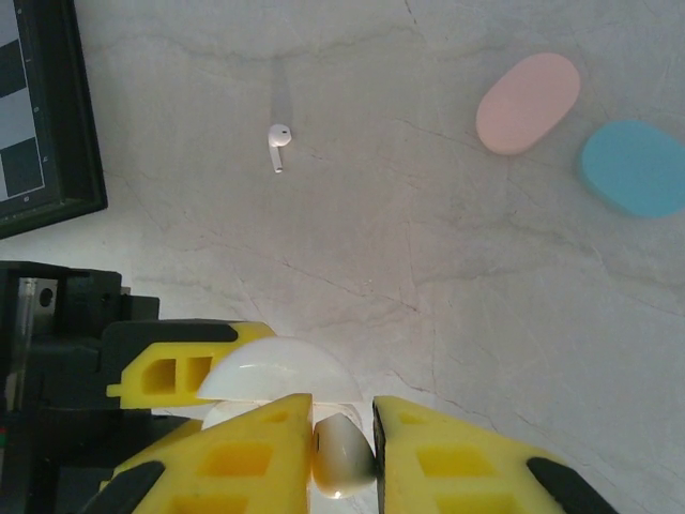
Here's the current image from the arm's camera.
I'm curious how wide the pink case at (528, 103) is. Reply in plain English. -> Maybe 41 millimeters.
Depth estimate for the blue case at (639, 168), please. Reply in plain English. -> About 221 millimeters from the camera.
Is it the pink case at (528, 103) or the table at (428, 268) that's farther from the camera? Reply in plain English. -> I think the table.
Checking: how far is the blue case at (639, 168) from the table at (428, 268)? Reply in plain English. -> My estimate is 127 millimeters.
